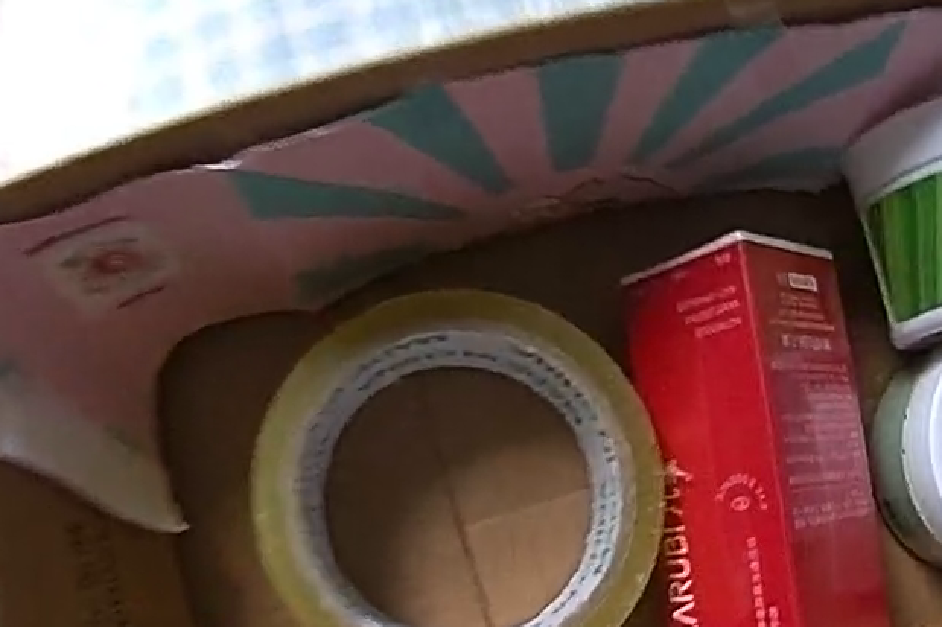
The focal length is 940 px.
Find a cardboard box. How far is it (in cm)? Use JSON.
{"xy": [772, 585], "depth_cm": 21.9}
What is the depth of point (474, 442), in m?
0.265
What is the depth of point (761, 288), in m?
0.225
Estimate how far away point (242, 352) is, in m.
0.256
